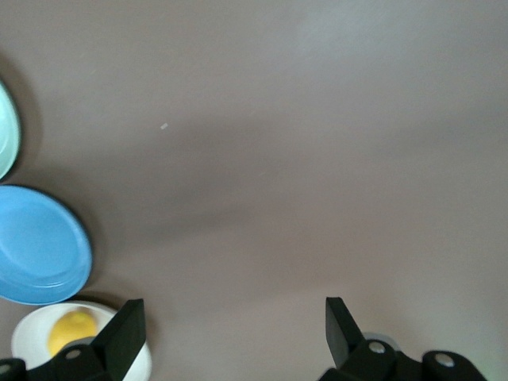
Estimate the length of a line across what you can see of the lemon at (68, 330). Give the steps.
Real size ≈ 7.7 cm
Edge pixels: (48, 340), (93, 318)
Apparent size = √((93 - 48)² + (340 - 318)²) = 50 px
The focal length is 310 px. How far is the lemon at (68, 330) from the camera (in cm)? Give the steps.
Depth = focal length × real size / apparent size = 310 × 7.7 / 50 = 47.7 cm
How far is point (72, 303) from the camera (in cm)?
48.5
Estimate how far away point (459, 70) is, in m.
0.38
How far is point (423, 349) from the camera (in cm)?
53.0
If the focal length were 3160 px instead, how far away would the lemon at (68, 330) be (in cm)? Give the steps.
Depth = focal length × real size / apparent size = 3160 × 7.7 / 50 = 486.6 cm
